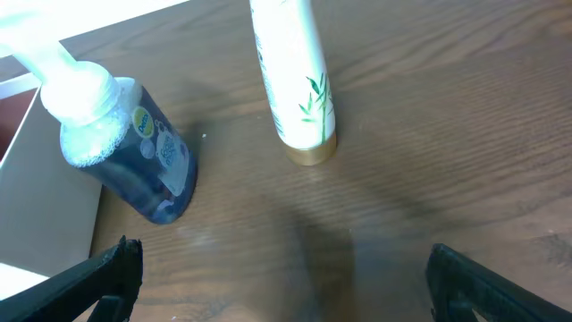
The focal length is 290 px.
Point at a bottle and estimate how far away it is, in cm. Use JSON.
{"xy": [290, 56], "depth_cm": 17.2}
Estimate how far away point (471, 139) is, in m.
0.233
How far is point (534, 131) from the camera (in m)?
0.224
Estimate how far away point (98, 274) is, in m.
0.074
